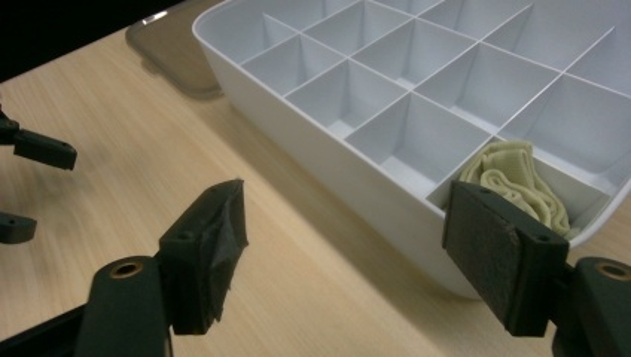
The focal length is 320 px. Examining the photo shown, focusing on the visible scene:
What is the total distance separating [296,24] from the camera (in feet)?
1.10

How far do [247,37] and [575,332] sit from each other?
1.062 feet

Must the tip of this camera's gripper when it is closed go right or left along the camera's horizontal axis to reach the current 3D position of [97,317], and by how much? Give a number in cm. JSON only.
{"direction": "left", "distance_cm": 4.5}

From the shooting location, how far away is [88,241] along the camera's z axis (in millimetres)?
249

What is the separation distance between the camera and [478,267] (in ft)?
0.28

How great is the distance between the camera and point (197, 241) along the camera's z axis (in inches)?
2.62

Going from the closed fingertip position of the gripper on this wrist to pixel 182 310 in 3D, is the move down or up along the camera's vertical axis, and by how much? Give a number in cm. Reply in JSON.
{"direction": "down", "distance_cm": 2.0}

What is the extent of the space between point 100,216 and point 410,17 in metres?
0.31

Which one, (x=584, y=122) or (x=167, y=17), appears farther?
(x=167, y=17)

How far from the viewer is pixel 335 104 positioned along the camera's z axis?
275mm

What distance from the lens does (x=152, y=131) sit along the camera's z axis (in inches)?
12.47

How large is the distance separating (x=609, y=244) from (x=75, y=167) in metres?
0.42

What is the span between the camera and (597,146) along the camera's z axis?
224 millimetres

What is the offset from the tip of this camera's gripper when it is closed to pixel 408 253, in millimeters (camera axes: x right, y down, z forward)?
(48, 36, 81)

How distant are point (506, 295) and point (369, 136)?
0.16 m

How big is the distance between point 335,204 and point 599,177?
0.19 metres

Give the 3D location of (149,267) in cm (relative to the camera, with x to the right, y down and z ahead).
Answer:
(-3.3, 1.8, 6.4)

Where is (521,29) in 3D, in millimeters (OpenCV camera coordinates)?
(182, -132, 280)

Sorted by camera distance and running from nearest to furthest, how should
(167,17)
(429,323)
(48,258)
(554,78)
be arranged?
1. (429,323)
2. (554,78)
3. (48,258)
4. (167,17)

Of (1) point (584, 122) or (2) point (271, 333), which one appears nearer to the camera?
(2) point (271, 333)

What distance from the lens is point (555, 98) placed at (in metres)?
0.23

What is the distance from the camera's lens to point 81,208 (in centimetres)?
26.9

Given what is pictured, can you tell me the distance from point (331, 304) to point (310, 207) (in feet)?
0.23

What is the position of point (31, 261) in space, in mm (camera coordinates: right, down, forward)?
(-215, 62, 244)

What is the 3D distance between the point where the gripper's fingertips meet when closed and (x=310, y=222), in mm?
123

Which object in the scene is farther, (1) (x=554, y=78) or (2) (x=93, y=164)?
(2) (x=93, y=164)

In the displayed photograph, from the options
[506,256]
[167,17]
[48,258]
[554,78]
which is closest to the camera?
[506,256]
